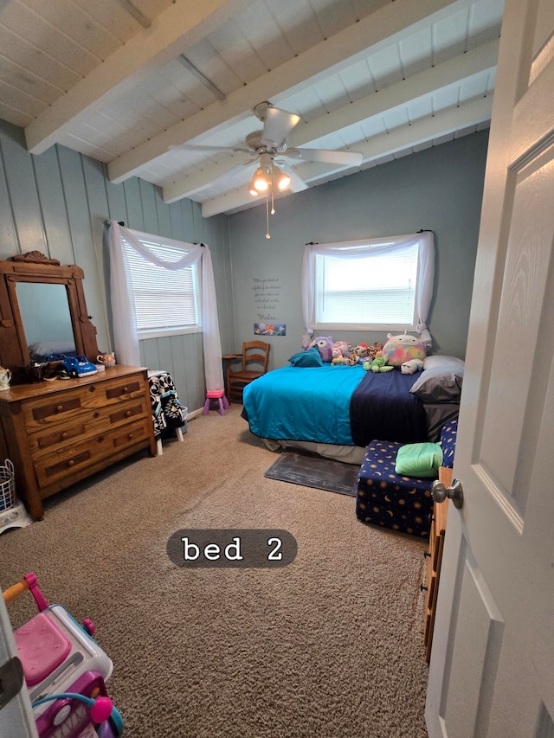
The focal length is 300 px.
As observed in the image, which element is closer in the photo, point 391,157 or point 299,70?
point 299,70

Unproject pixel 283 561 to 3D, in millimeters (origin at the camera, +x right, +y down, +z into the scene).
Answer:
(35, 1046, 1627)

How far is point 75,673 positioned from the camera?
2.67 feet

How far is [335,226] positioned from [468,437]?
3535mm

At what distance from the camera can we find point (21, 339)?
7.23ft

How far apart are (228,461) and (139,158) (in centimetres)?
267

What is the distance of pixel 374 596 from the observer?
1.42 meters

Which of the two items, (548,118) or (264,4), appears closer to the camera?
(548,118)

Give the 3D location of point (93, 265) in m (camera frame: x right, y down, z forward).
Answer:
(-1.65, -0.93, 2.69)

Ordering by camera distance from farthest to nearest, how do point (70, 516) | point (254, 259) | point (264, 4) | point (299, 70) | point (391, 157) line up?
point (254, 259) → point (391, 157) → point (70, 516) → point (299, 70) → point (264, 4)

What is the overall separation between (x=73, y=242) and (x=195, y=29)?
72.5 inches

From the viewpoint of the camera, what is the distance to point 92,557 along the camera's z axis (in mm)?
1681

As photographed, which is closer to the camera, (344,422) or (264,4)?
(264,4)

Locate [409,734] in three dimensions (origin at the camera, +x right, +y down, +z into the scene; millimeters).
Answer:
(429, 1189, 975)

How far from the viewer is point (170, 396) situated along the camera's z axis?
3041 mm

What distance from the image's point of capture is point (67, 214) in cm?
246

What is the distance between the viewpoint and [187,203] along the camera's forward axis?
356cm

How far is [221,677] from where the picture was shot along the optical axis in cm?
113

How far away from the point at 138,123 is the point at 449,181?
2943 millimetres

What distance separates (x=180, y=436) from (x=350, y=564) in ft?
6.84

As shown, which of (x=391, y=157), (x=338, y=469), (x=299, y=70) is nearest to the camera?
(x=299, y=70)

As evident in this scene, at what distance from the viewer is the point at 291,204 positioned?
3850 millimetres

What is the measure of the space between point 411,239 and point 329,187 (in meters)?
1.18
